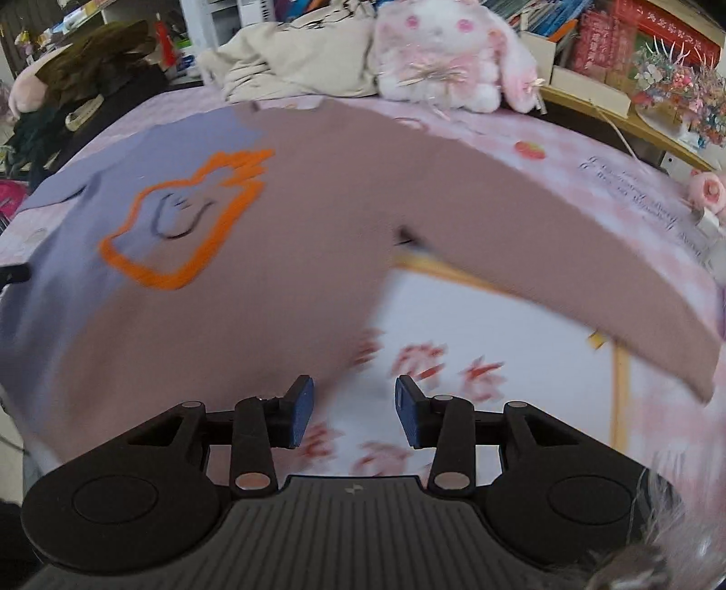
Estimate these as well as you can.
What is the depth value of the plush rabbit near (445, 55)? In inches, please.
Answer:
11.9 inches.
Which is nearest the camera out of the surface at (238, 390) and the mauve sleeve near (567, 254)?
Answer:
The surface at (238, 390).
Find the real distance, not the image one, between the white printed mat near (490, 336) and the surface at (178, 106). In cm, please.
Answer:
61.2 centimeters.
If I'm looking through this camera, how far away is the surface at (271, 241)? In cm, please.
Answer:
23.7 centimeters.
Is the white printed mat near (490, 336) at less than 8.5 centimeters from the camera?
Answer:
No.
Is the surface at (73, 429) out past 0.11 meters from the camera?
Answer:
Yes.
